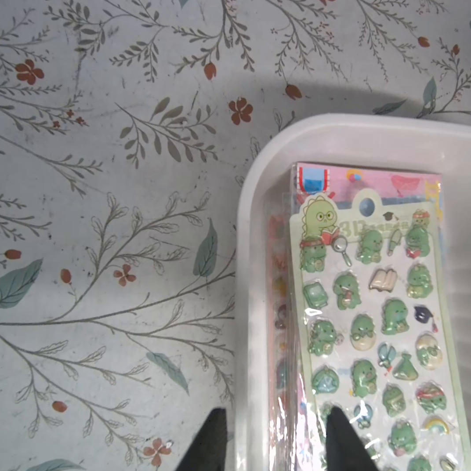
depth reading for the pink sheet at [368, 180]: 6.7 inches.
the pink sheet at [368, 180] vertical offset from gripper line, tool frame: 1.9 inches up.
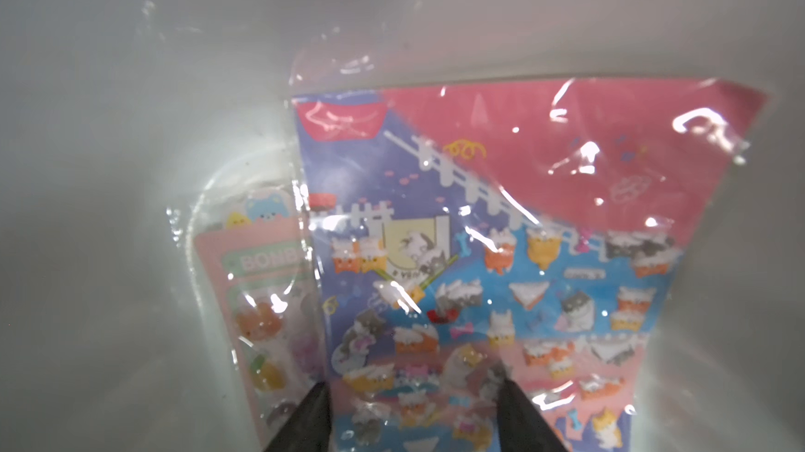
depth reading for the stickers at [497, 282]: 3.6 inches.
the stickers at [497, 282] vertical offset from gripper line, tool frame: 1.3 inches up.
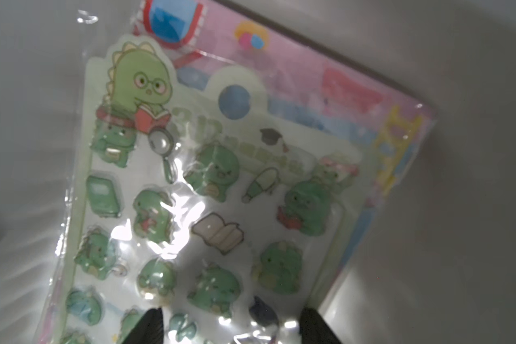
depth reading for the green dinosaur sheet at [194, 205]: 3.7 inches.
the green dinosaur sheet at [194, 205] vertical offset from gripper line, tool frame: 1.4 inches up.
